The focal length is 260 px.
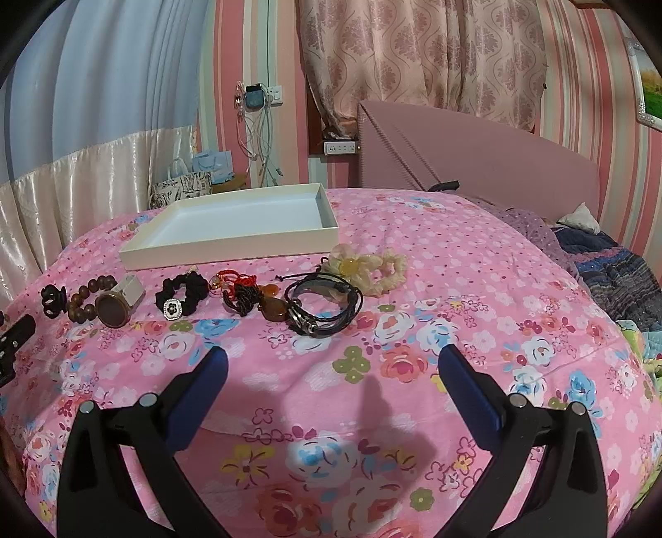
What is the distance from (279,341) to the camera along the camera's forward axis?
201mm

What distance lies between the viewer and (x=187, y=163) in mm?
1031

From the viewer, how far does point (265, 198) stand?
0.497m

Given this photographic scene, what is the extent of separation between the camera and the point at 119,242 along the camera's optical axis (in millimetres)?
381

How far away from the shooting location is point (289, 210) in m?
0.465

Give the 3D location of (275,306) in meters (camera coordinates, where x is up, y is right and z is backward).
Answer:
(-0.032, -0.053, -0.232)

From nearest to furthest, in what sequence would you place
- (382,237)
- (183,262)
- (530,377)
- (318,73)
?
(530,377) → (183,262) → (382,237) → (318,73)

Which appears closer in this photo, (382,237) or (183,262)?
(183,262)

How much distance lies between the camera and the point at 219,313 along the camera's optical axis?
0.754 feet

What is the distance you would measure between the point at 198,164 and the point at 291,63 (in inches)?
25.09

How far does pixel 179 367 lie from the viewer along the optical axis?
6.70 inches

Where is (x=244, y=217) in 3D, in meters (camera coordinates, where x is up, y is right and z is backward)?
(0.101, -0.161, -0.442)

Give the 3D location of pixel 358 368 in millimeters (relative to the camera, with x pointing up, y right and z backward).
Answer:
(-69, 19, -174)

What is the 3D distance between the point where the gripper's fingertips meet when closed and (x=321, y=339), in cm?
7.7

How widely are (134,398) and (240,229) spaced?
30.5 cm

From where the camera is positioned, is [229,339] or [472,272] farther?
[472,272]

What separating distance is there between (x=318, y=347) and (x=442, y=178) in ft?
3.713

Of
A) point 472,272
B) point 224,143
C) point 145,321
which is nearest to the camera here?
point 145,321

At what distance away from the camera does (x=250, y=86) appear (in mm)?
891

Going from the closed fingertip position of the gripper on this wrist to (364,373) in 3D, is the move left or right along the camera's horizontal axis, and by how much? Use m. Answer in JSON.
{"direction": "right", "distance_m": 0.022}

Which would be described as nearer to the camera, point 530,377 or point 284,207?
point 530,377

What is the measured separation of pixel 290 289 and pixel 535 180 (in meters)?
1.570

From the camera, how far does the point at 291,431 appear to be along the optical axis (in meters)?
0.132

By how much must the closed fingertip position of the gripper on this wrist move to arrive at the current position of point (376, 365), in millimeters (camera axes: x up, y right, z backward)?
(-32, 31, -47)

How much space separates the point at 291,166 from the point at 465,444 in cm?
122.1

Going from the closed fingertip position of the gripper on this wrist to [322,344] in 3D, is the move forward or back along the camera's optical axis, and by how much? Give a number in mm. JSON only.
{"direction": "forward", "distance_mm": 69}

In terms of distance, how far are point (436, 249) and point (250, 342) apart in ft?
0.845
